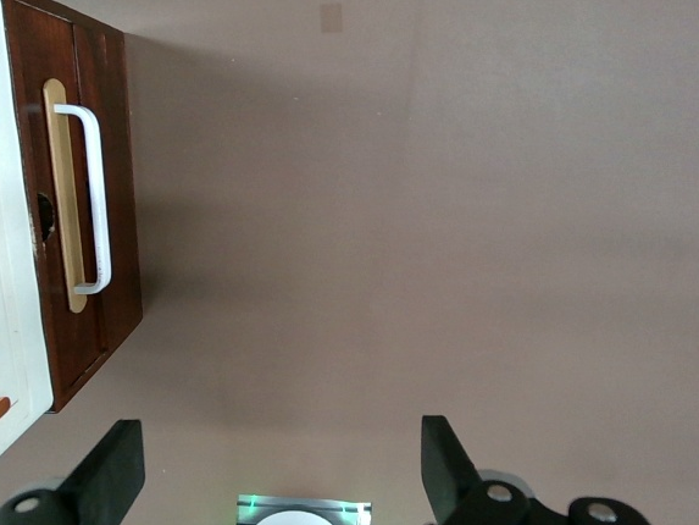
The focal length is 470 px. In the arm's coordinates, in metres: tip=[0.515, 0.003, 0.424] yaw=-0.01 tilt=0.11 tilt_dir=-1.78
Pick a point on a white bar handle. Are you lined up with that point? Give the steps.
White bar handle: pixel (82, 112)
Where the gripper would land: (309, 199)
Gap right in the picture ≈ -0.187 m
Gap up in the picture ≈ 0.101 m
Picture right, in the arm's axes = (cos(yaw), sin(yaw)) = (cos(-0.01), sin(-0.01)) = (1.000, -0.010)
Picture up, in the arm's axes = (-sin(yaw), cos(yaw)) = (0.010, 1.000)
Move = gap right × picture right + gap up × picture up = -0.187 × (1.000, -0.010) + 0.101 × (0.010, 1.000) = (-0.186, 0.103) m
Goal = tip + move = (0.515, 0.003) + (-0.186, 0.103) = (0.329, 0.106) m
Distance to move = √((-0.186)² + 0.103²) = 0.213 m
Lined up (within 0.02 m)? 0.213 ≥ 0.02, so no
